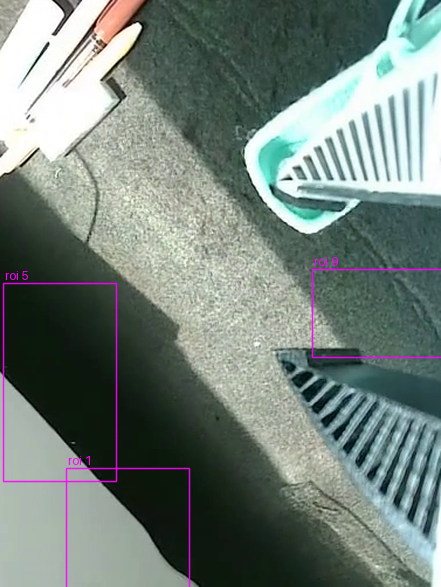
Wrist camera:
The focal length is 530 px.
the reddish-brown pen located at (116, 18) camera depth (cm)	29.5
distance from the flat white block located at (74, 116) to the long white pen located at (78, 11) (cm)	5.5
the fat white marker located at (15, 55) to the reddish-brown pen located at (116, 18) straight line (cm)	6.4
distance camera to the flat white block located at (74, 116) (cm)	31.7
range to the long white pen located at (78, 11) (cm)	30.1
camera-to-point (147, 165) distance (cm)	32.0
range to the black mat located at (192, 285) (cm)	33.4
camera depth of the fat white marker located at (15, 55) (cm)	31.0
